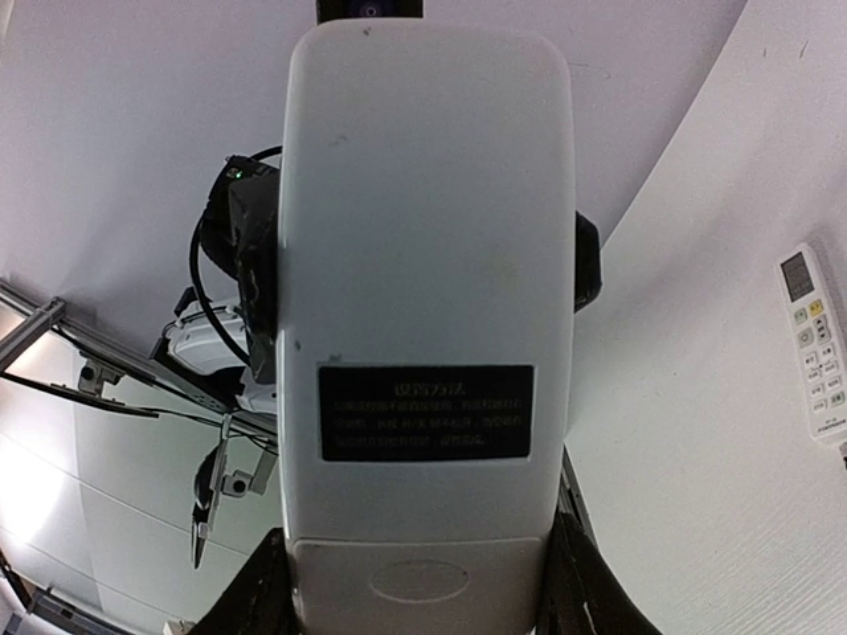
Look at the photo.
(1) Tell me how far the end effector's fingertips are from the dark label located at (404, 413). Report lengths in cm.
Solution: about 3.9 cm
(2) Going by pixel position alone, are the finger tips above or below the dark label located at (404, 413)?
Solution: below
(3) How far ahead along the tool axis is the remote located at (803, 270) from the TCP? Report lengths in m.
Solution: about 0.173 m
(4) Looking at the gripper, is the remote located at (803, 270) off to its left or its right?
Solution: right
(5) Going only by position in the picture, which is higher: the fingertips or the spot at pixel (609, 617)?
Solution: the fingertips
